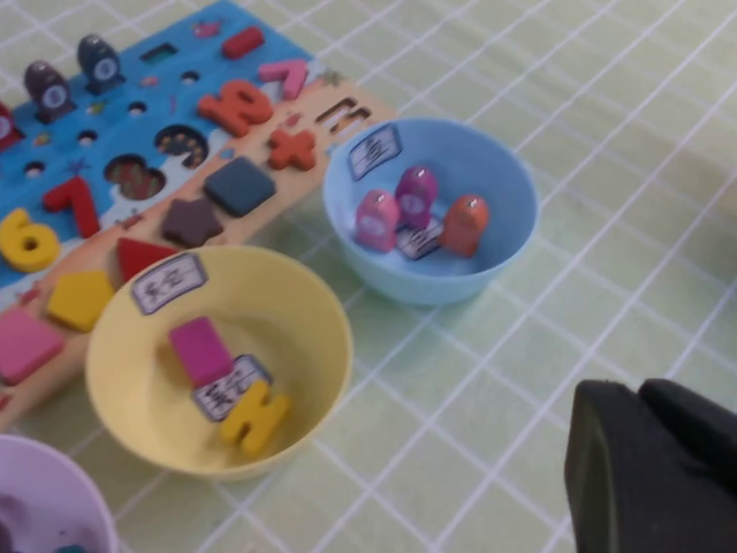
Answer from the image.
| the spot at 16,537 distance to camera | 32.1 centimetres |
| the spot at 318,100 depth estimate | 48.3 centimetres |
| the spot at 288,279 range from camera | 36.6 centimetres |
